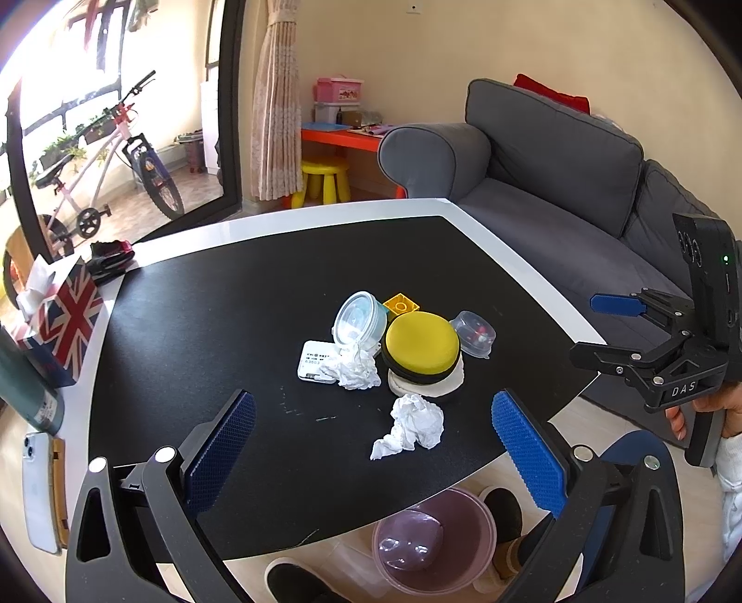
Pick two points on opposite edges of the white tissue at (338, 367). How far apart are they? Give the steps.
Real size ≈ 5.3 cm
Edges: (318, 368), (375, 366)
Size in pixels = √((375 − 318)² + (368 − 366)²) = 57 px
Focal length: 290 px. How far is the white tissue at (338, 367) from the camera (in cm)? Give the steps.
Distance = focal length × real size / size in pixels = 290 × 5.3 / 57 = 27.0 cm
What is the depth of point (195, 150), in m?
1.657
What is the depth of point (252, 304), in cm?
33.8
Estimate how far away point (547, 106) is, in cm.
71.6
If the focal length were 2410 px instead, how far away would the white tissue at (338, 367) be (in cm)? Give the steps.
Distance = focal length × real size / size in pixels = 2410 × 5.3 / 57 = 224.1 cm
